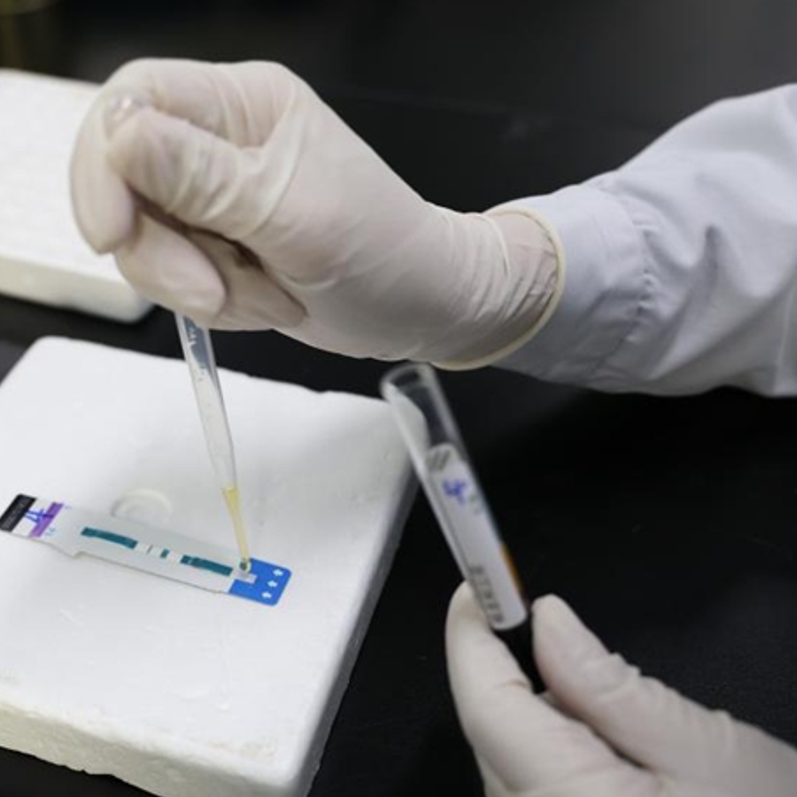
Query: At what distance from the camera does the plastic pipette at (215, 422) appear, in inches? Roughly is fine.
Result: 22
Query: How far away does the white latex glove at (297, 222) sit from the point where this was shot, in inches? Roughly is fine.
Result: 21
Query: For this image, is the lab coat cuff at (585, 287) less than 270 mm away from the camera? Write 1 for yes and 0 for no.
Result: 0
